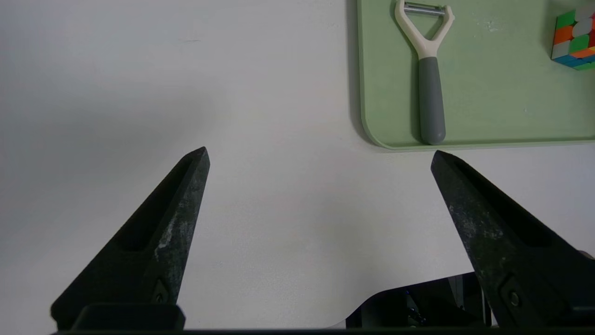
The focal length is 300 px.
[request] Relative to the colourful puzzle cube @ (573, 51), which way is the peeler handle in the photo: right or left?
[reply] Left
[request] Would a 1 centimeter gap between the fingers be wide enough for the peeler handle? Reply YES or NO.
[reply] NO
